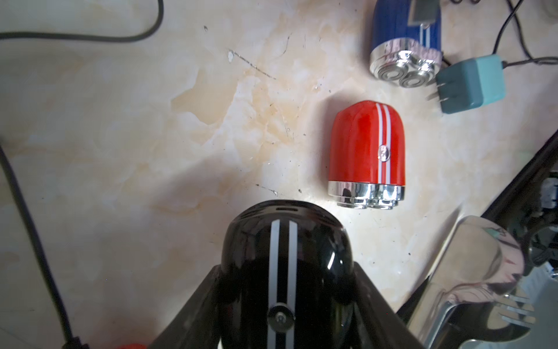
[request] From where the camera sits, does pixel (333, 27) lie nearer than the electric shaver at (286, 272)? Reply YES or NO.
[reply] NO
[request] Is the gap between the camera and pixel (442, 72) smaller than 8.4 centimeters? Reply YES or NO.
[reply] NO
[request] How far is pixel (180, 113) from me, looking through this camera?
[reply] 11.9 centimeters
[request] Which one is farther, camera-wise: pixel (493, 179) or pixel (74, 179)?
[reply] pixel (493, 179)
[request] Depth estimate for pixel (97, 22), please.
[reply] 10.7 centimeters
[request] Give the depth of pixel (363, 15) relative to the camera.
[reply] 16.6 centimeters
